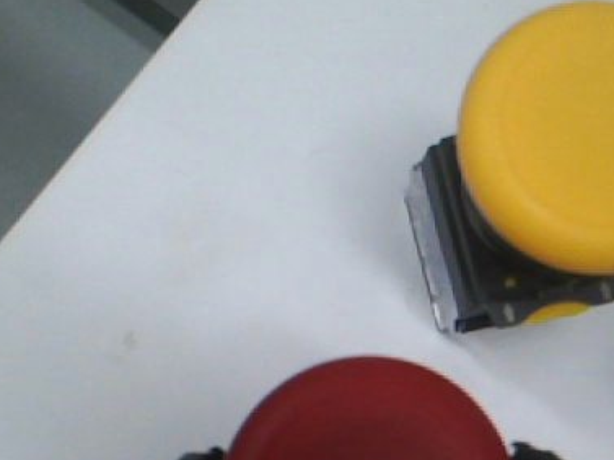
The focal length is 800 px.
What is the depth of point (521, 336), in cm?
18.0
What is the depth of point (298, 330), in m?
0.18
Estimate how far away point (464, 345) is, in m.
0.18
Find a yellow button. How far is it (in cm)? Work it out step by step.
Position in the image: (595, 139)
Edge pixels: (596, 2), (596, 273)
Span in pixels = 273 - 2 = 271 px
True span ≈ 3.7 cm
Depth = focal length * true span / span in pixels = 800 * 3.7 / 271 = 10.9 cm
